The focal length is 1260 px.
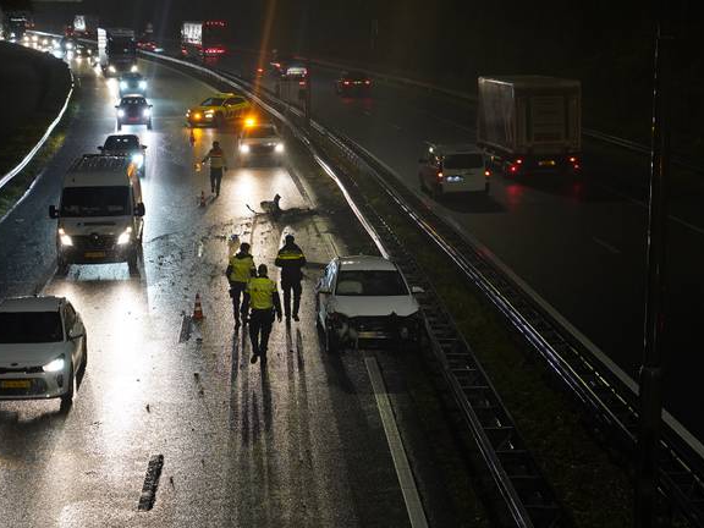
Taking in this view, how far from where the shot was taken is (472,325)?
2386 cm

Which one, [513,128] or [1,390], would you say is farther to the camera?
[513,128]

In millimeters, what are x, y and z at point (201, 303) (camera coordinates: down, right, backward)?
(820, -3115, -25912)

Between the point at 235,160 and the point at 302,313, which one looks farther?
the point at 235,160

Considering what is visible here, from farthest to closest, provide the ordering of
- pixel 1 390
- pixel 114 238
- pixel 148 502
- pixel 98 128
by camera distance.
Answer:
pixel 98 128 > pixel 114 238 > pixel 1 390 > pixel 148 502

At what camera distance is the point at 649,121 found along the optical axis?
6467 centimetres

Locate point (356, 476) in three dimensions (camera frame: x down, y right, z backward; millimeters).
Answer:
(2729, 55, -16210)

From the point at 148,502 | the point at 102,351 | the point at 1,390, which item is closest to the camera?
the point at 148,502

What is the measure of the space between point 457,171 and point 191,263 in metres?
13.2

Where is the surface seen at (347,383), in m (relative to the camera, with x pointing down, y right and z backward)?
(1.93, -0.07, -20.43)

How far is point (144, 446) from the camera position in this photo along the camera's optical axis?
17.4 metres

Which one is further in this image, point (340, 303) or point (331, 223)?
point (331, 223)

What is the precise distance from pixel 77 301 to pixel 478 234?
12796mm

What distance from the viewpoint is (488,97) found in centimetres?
4731

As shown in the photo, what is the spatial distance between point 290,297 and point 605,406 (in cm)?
842

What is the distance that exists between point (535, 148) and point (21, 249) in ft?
63.8

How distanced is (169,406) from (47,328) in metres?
2.40

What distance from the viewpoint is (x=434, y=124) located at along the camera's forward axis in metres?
66.8

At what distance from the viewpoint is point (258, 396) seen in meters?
19.7

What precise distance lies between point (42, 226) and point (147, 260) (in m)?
6.34

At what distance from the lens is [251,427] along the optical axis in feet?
59.7

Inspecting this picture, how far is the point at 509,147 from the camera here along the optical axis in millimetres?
45100

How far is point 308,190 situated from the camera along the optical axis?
142 ft
